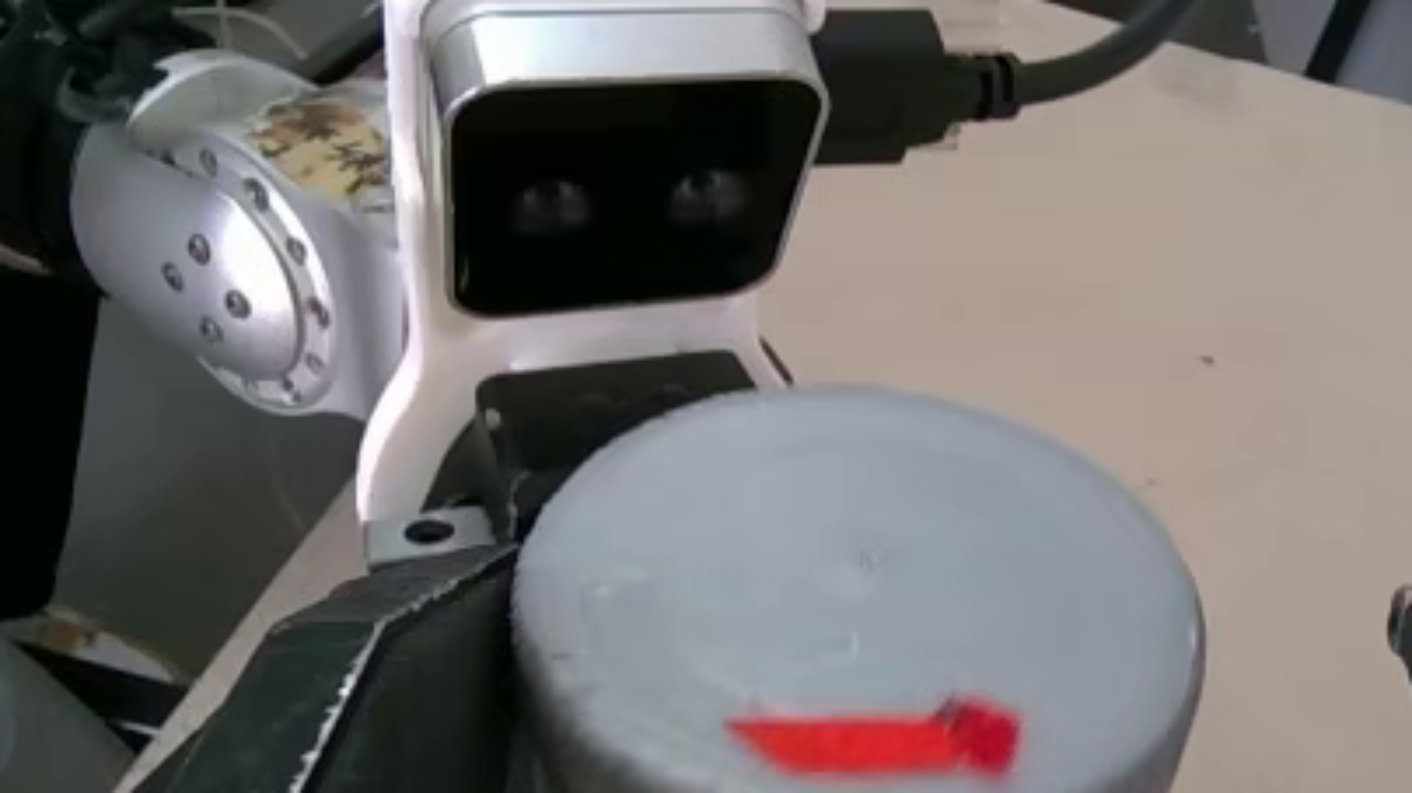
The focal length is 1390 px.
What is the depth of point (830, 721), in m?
0.088
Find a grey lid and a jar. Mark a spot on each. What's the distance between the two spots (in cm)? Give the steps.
Grey lid: pixel (805, 553), depth ~ 10.1 cm
Jar: pixel (861, 651), depth ~ 9.3 cm
Offset in the image plane ~ 0.7 cm
Depth offset = 10.1 - 9.3 = 0.8 cm
Distance = sqrt(offset in the image plane**2 + depth offset**2) = sqrt(0.7**2 + 0.8**2) = 1.1 cm
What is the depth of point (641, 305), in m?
0.180
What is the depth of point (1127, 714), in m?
0.092
